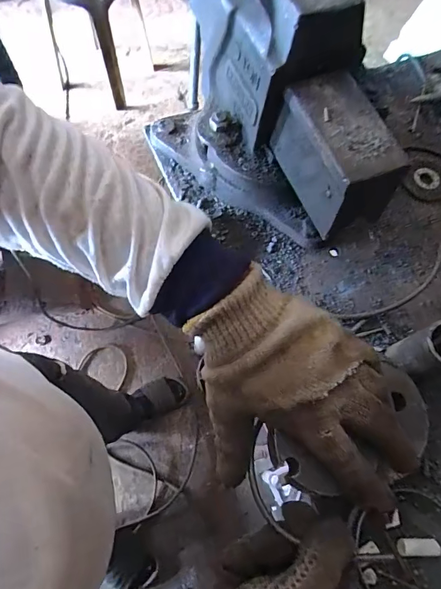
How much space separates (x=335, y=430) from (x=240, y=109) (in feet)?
0.987

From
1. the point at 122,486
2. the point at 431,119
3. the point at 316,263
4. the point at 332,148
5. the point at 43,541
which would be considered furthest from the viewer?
the point at 122,486

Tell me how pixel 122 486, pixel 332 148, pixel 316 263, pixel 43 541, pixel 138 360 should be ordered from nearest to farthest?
pixel 43 541, pixel 332 148, pixel 316 263, pixel 122 486, pixel 138 360

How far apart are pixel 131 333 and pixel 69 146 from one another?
42.43 inches

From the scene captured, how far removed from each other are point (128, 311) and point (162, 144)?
927mm

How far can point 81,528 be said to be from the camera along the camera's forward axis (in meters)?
0.243

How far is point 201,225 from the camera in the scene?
0.260 metres

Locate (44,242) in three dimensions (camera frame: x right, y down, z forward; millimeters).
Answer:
(-114, -34, 243)

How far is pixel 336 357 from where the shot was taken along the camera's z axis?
251 mm

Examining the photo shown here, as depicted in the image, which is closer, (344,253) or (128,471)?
(344,253)

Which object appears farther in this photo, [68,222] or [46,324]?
[46,324]

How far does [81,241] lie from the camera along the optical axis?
0.241 metres

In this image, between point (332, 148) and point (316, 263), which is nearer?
point (332, 148)

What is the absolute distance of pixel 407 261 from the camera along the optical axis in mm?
419

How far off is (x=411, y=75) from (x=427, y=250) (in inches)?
10.73

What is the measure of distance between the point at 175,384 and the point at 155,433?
0.157m

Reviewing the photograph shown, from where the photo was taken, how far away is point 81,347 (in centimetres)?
124.0

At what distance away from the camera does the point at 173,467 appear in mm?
1122

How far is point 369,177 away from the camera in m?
0.293

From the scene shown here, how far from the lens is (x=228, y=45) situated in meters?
0.344

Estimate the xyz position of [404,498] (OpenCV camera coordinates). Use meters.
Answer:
(0.157, 0.173, 0.321)

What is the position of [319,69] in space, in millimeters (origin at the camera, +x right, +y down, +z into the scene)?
(80, -183, 306)
